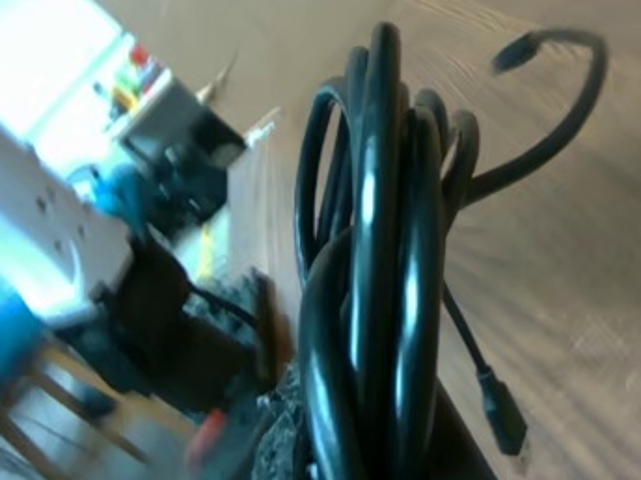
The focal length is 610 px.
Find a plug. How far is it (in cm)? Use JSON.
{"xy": [509, 426], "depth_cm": 30.7}
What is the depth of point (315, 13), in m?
0.963
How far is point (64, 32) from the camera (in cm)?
423.3
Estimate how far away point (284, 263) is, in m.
0.617
